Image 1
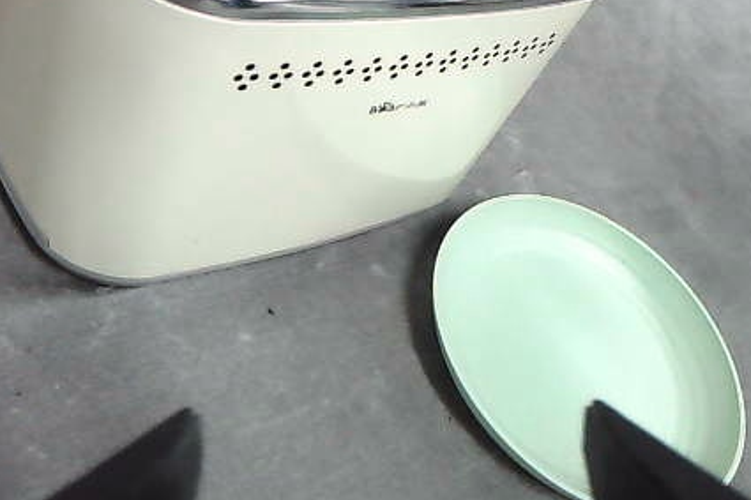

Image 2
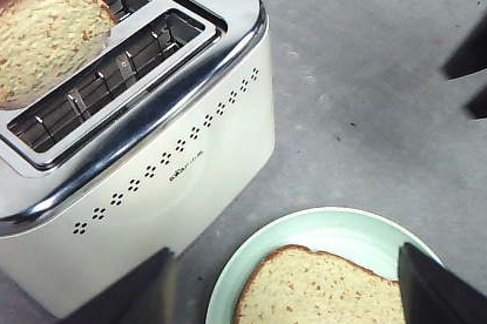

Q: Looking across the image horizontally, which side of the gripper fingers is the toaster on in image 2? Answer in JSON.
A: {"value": "left"}
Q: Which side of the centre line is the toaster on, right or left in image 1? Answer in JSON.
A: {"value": "left"}
